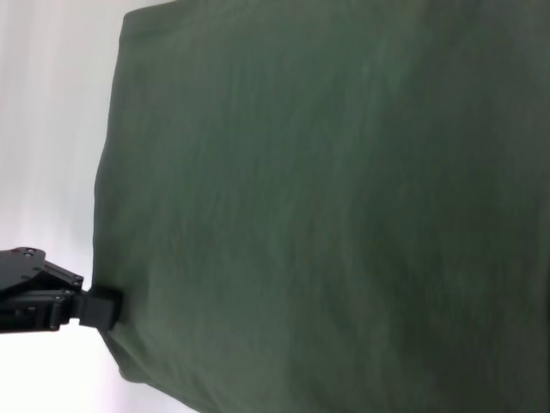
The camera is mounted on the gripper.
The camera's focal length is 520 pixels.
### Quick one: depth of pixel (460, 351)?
19.7 cm

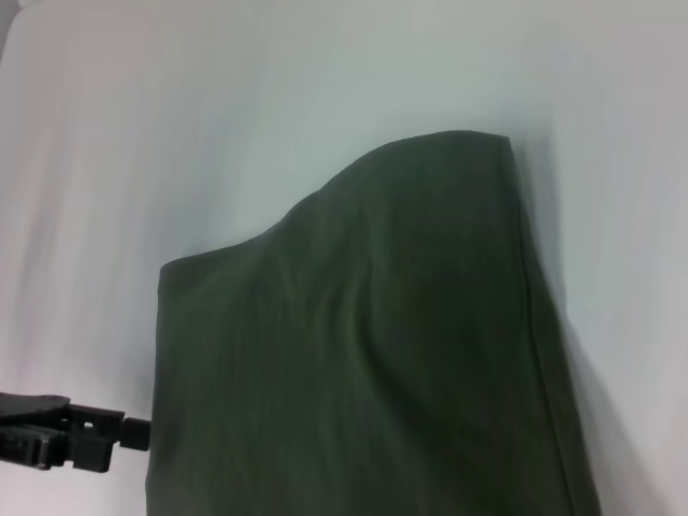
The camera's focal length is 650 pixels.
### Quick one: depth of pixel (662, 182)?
26.8 cm

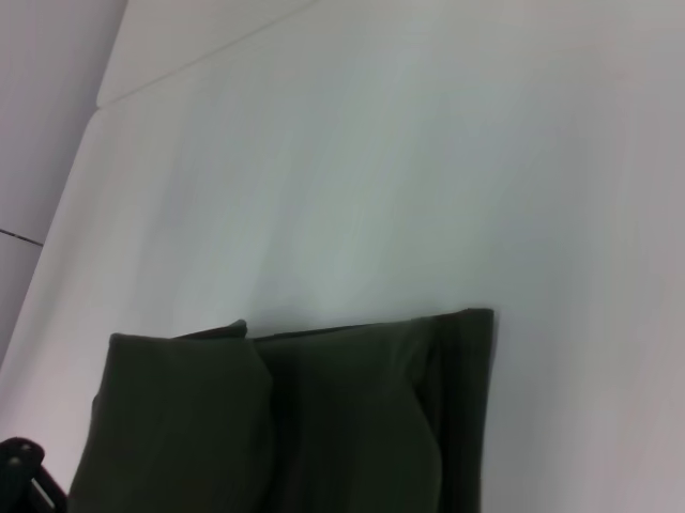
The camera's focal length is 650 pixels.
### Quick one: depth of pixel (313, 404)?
37.2 cm

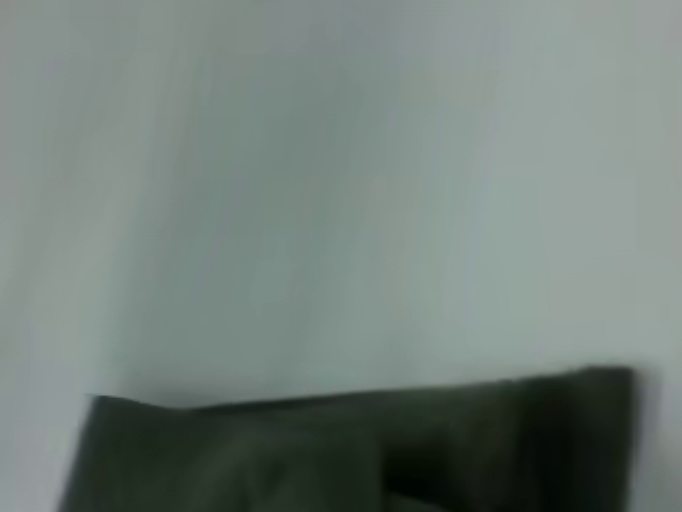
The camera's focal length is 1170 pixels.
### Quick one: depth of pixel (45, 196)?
61.6 cm

